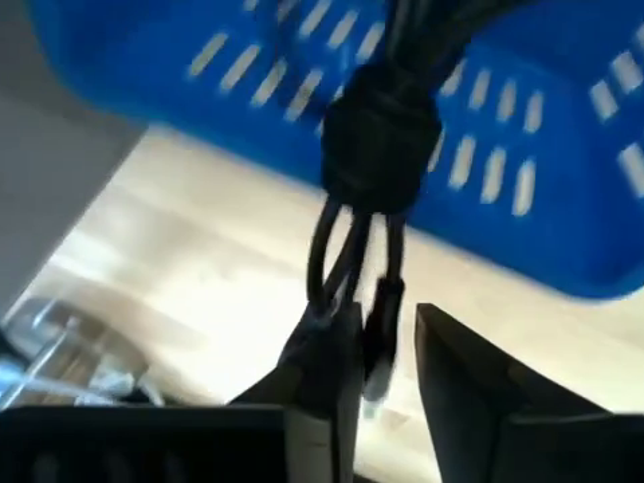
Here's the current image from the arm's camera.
[request] For the gripper to line up with the blue basket at (600, 167), what vertical move in the gripper frame is needed (millimetres)? Return JSON. Positive means down.
[reply] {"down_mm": -40}
[request] I need to center on the blue basket at (600, 167). Shift left or right? Return JSON.
[reply] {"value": "right"}
